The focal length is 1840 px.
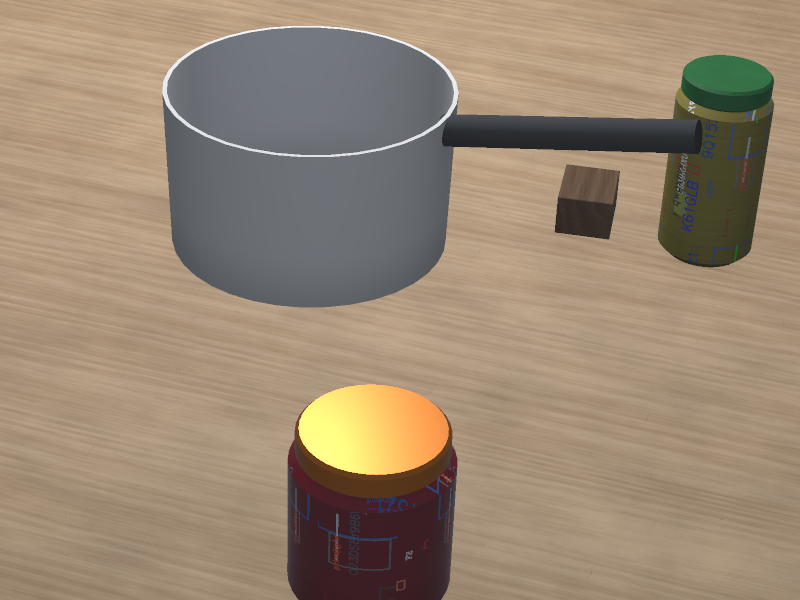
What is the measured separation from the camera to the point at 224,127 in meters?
1.336

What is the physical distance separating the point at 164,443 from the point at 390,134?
35.4 cm

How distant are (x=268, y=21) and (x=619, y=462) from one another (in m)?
0.664

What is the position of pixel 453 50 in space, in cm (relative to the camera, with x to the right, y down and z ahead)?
(4.6, -21.3, 157.0)

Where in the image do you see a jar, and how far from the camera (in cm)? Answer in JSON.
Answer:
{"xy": [371, 497], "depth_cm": 91.5}

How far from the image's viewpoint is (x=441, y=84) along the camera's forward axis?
128.1 centimetres

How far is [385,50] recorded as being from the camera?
4.325 ft

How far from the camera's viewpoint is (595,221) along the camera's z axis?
4.285ft

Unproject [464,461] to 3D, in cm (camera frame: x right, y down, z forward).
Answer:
(3.8, 9.6, 108.9)

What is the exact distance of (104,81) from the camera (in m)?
1.496

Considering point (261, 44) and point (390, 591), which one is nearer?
point (390, 591)

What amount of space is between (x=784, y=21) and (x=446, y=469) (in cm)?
84.6

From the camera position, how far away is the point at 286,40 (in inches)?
52.22

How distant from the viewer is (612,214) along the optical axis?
131.0cm

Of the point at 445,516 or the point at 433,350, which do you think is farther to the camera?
the point at 433,350

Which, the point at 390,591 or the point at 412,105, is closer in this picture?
the point at 390,591

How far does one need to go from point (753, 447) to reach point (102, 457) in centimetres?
39.0

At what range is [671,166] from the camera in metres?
1.263

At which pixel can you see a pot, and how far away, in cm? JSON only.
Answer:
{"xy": [337, 200], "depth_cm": 117.9}
